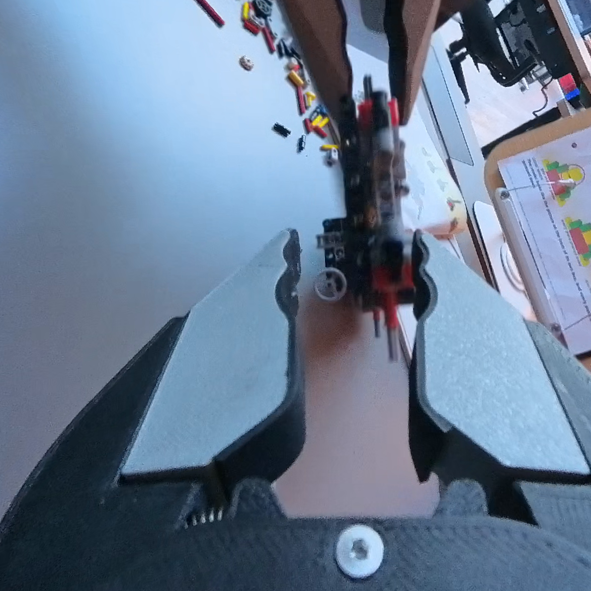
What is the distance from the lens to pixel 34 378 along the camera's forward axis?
8.43 inches

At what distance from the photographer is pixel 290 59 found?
40.5 centimetres

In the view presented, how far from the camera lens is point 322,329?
334 mm

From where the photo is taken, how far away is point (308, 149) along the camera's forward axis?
390mm

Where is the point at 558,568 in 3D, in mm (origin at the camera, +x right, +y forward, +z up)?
(32, 46, -32)

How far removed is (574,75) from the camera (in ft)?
5.005

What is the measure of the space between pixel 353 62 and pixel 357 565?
0.551m

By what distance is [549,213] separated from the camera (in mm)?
494

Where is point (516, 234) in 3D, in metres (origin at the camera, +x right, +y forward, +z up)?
(0.301, 0.499, 0.083)

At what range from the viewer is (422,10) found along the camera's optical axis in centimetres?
15.4

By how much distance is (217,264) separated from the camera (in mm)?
291

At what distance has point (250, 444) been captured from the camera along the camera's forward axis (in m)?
0.070

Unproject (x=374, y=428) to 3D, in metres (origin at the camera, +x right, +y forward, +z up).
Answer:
(0.071, 0.338, -0.109)

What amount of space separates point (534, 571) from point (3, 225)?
0.255 m
